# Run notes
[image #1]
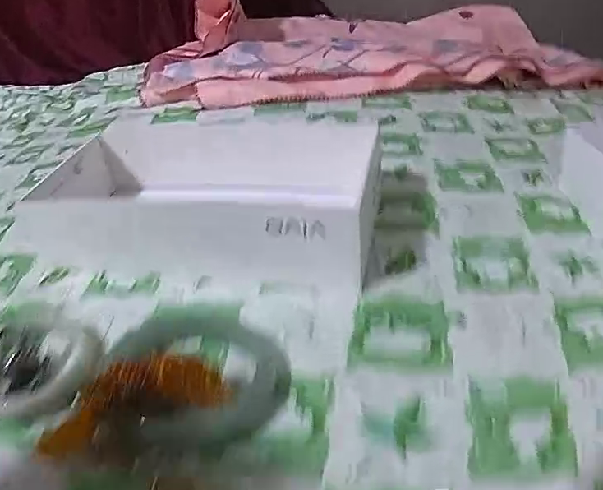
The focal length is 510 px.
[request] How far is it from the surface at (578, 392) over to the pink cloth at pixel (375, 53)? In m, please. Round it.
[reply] 0.41 metres
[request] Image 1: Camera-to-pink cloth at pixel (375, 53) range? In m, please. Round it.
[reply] 0.50 metres
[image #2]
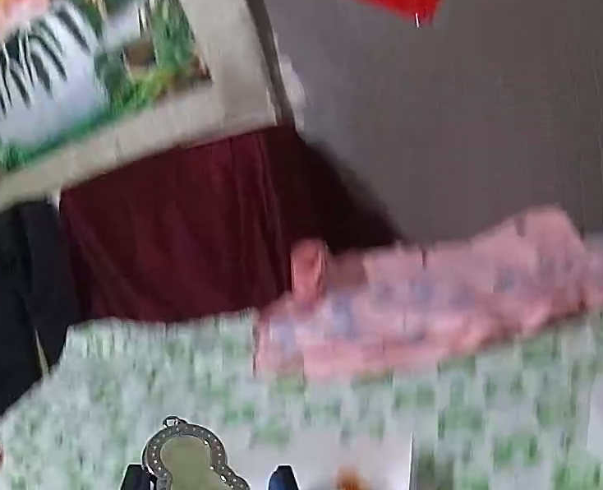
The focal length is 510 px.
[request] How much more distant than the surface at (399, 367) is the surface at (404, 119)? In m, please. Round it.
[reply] 0.33 metres
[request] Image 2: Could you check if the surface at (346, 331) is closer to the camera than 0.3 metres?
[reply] no
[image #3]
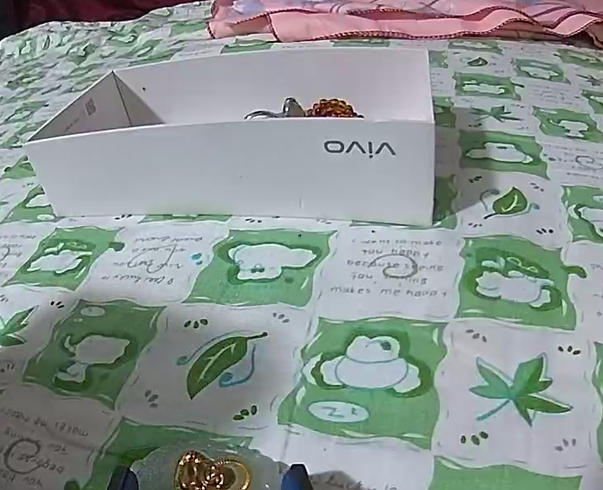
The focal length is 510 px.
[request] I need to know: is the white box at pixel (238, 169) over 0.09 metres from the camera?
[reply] yes
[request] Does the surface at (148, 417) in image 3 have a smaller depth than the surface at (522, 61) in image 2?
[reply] yes
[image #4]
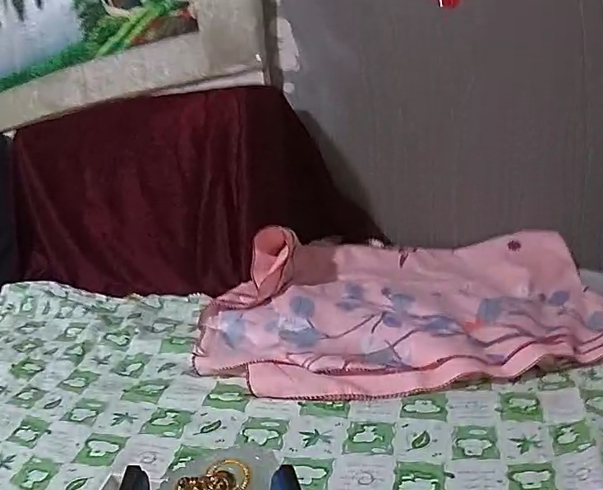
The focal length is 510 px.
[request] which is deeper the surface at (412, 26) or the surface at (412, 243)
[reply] the surface at (412, 243)
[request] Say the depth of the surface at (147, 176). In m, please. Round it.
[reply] 0.68 metres
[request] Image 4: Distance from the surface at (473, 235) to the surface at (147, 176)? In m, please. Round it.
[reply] 0.52 metres
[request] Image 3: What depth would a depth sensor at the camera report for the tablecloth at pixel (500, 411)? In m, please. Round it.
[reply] 0.13 metres
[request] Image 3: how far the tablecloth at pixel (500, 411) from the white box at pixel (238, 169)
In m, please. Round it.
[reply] 0.13 metres
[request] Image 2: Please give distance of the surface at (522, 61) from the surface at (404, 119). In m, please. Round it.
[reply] 0.25 metres
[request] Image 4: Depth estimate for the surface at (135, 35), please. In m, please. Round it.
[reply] 0.79 metres
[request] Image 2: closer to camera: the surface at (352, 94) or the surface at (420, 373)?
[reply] the surface at (420, 373)
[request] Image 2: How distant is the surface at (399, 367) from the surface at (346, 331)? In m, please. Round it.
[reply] 0.10 metres
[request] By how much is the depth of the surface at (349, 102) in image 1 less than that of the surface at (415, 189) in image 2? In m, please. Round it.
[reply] 0.46 metres
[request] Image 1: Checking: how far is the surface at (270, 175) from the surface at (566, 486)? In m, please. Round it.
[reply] 0.23 metres
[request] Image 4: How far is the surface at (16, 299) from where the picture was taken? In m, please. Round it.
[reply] 0.73 metres
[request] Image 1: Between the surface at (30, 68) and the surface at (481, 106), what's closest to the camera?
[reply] the surface at (481, 106)
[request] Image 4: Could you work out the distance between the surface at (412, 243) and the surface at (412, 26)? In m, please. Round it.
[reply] 0.36 metres
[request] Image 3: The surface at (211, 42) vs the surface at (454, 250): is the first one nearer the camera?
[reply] no
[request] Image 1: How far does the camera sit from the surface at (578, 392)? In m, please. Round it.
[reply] 0.17 metres
